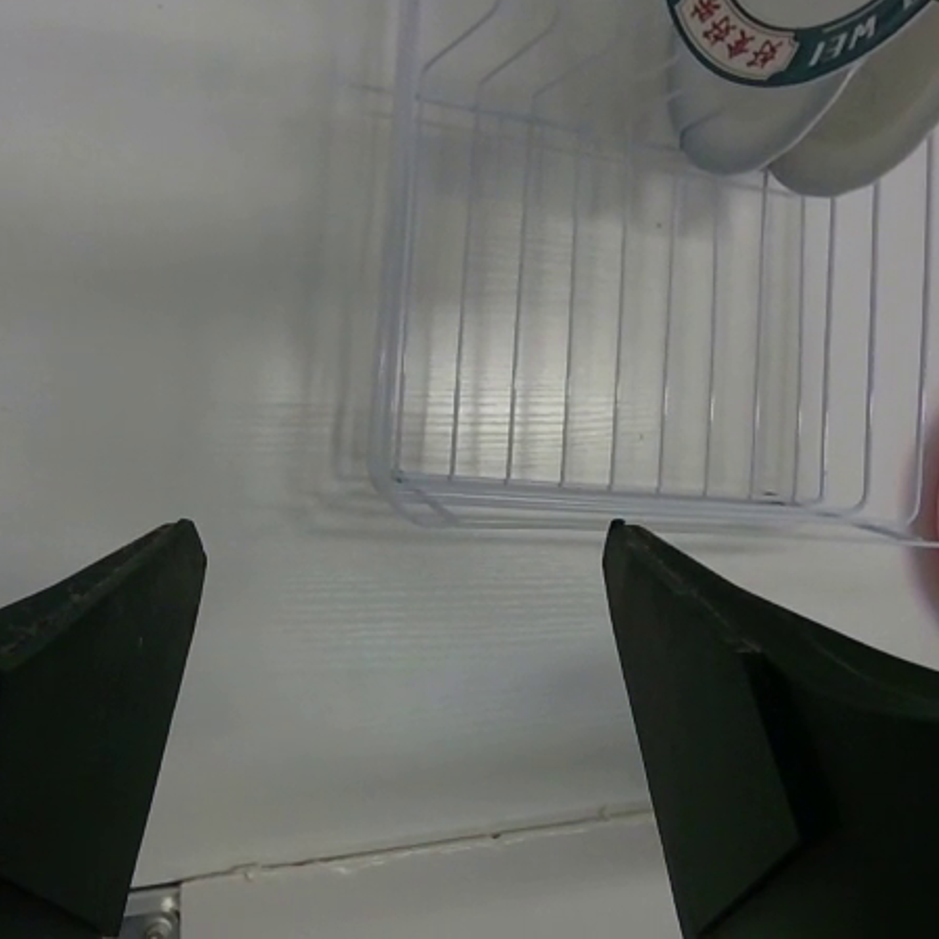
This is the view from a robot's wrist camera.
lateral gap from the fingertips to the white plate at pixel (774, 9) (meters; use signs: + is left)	-0.14
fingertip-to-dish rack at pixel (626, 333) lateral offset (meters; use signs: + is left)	-0.12
